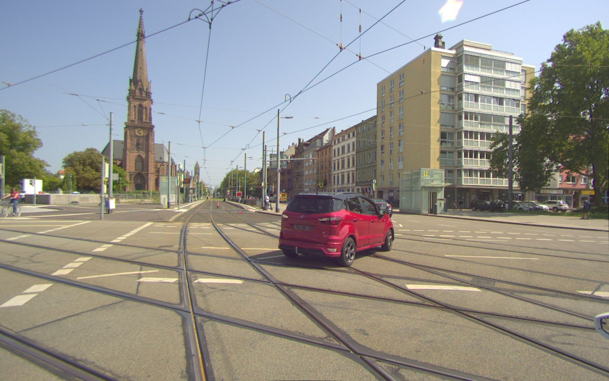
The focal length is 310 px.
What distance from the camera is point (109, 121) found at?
2482 centimetres

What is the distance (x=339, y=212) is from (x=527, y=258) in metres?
5.11

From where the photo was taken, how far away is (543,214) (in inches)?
1032

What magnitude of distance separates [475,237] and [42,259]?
13360 millimetres

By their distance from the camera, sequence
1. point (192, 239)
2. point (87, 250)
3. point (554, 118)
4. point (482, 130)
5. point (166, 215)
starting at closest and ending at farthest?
1. point (87, 250)
2. point (192, 239)
3. point (166, 215)
4. point (554, 118)
5. point (482, 130)

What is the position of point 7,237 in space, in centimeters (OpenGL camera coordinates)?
(-995, -144, -1038)

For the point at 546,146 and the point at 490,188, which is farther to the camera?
the point at 490,188

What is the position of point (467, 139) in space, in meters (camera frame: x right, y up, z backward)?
(23.78, 7.52, -46.26)

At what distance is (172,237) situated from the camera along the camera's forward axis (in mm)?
10952

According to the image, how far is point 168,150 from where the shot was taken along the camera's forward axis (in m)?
35.3

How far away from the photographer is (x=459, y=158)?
151ft

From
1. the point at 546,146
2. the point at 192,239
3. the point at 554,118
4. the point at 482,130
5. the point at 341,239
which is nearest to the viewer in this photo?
the point at 341,239

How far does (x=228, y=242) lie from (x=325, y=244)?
495cm

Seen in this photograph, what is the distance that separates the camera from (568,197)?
2149 inches

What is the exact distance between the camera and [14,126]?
247 feet

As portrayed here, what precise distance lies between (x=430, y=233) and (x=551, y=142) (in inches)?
1467

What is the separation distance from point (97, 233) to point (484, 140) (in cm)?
5068

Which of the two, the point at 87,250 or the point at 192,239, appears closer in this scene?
the point at 87,250

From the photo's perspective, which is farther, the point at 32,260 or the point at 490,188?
the point at 490,188

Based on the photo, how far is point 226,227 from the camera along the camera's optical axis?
14.4 m

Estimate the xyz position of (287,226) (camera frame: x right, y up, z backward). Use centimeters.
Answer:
(-40, -69, -655)

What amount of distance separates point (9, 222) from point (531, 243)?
23.0 m

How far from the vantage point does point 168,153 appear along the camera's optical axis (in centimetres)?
3526
